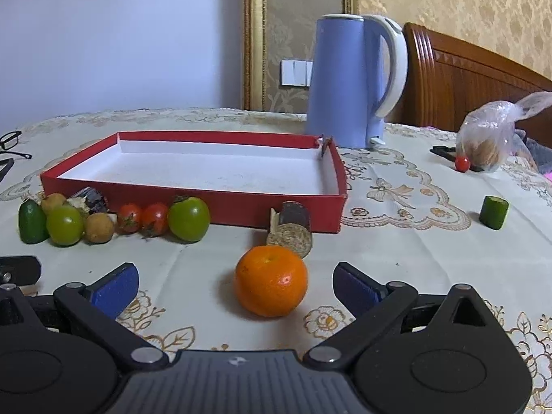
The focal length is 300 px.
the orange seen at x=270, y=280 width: 4.2 cm
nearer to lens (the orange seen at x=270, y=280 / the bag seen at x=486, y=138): The orange
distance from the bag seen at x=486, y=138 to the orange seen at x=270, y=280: 44.9 cm
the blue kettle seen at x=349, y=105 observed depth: 46.2 cm
